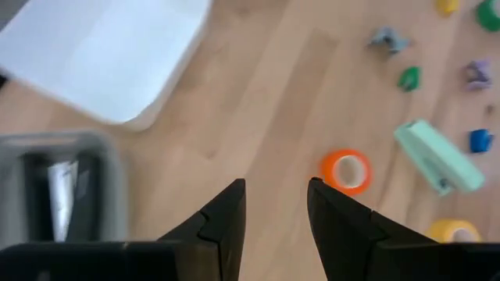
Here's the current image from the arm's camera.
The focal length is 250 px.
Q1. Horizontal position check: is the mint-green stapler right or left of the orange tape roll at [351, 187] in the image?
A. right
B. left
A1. A. right

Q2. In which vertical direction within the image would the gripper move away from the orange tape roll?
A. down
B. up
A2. B. up

